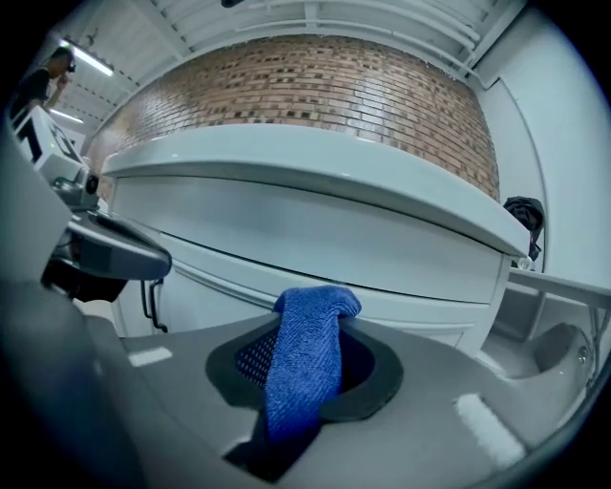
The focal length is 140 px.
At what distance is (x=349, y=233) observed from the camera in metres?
0.152

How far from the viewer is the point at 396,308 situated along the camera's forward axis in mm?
149

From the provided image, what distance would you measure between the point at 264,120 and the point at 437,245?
2.911 ft

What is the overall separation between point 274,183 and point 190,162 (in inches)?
4.11

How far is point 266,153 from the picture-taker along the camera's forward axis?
11.5 centimetres

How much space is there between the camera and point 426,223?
0.470ft

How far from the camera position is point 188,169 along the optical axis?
5.70 inches

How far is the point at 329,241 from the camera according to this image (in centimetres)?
15.4

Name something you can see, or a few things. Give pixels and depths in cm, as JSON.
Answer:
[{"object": "blue cloth", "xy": [306, 354], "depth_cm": 5.7}]

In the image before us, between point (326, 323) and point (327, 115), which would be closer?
point (326, 323)

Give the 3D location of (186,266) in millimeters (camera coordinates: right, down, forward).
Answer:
(-174, 36, 169)

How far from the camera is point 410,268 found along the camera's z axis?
0.482 feet

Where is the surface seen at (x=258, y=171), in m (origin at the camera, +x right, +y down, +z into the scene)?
(-0.050, -0.070, 0.132)

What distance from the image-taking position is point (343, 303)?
85 mm

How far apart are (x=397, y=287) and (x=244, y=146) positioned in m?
0.221

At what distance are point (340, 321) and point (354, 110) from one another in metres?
0.914

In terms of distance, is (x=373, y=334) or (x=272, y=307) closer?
(x=373, y=334)

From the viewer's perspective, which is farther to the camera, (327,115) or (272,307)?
(327,115)
